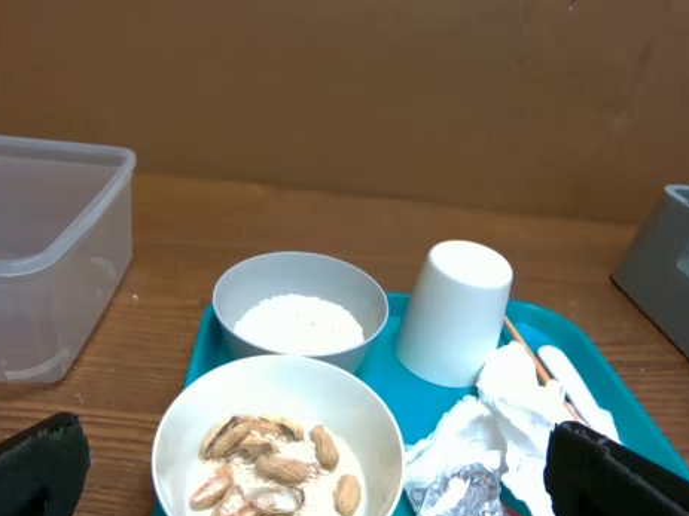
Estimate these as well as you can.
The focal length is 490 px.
Suppose the left side of the image were blacked out. Would the crinkled foil wrapper be hidden? Return JSON.

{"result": "no"}

Would turning the camera right swing it toward or away from the matte cylindrical cup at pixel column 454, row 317? Return JSON.

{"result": "toward"}

